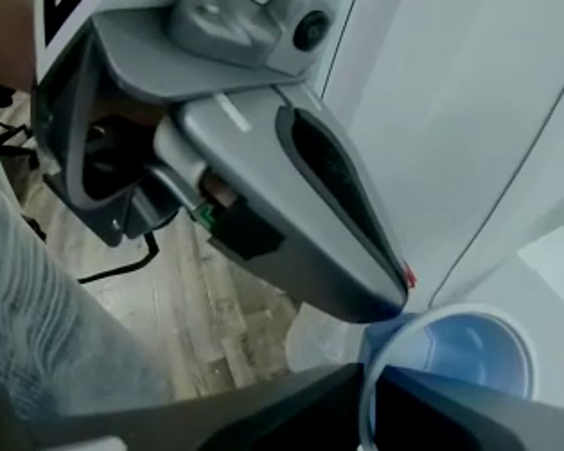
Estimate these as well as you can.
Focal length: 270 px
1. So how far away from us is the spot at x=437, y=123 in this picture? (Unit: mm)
approximately 561 millimetres
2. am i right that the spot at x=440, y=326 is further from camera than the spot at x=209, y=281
no
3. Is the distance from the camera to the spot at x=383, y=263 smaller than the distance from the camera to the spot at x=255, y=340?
yes
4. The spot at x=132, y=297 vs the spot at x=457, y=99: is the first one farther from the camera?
yes
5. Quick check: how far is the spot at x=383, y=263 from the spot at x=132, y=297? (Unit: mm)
approximately 1117 millimetres
